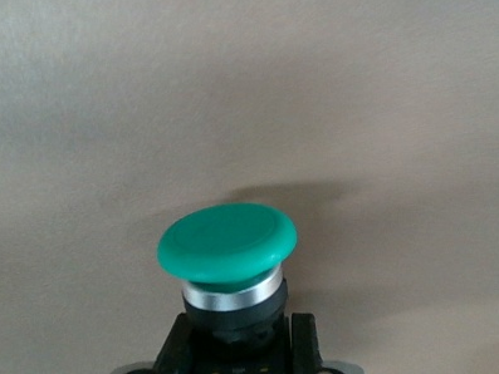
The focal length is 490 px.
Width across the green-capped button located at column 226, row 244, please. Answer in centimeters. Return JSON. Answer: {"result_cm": 3.7}
